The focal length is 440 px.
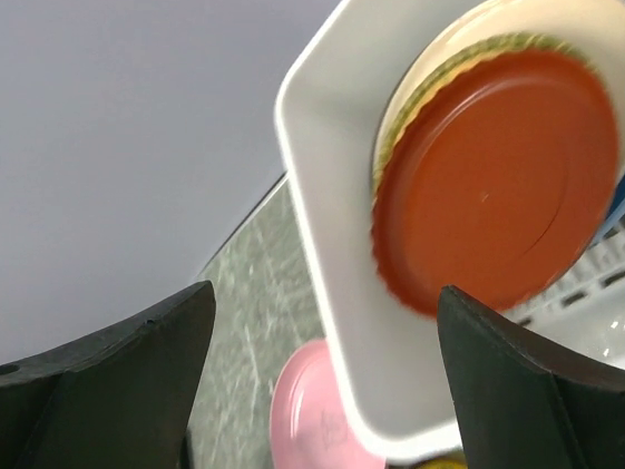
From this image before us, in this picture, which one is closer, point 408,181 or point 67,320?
point 408,181

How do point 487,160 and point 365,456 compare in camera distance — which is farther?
point 365,456

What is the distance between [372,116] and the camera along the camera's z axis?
17.81 inches

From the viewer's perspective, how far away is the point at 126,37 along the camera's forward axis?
491 mm

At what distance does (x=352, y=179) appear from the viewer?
40.8 centimetres

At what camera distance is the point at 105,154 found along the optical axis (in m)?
0.608

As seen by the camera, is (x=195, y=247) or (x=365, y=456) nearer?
(x=365, y=456)

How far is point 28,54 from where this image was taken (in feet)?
1.576

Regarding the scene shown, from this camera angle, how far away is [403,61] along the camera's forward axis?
413mm

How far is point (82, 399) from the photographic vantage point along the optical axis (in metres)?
0.077

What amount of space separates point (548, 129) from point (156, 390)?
0.801 ft

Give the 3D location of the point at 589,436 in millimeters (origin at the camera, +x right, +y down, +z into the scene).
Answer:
(36, 26, 54)

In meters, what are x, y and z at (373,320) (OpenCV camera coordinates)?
(0.045, 0.063, 0.317)

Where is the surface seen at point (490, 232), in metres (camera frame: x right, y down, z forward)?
(0.109, -0.001, 0.260)

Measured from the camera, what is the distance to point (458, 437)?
8.24 inches

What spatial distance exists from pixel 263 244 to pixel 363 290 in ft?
1.311

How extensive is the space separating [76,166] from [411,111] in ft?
1.590

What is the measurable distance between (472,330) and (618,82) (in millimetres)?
220

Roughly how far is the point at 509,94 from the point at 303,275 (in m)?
0.396

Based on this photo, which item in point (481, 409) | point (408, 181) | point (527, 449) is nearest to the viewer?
point (527, 449)

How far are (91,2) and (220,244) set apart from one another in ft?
1.504

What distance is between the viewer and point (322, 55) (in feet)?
1.315

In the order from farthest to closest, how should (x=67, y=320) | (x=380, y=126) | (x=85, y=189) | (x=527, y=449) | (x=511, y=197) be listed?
(x=67, y=320)
(x=85, y=189)
(x=380, y=126)
(x=511, y=197)
(x=527, y=449)
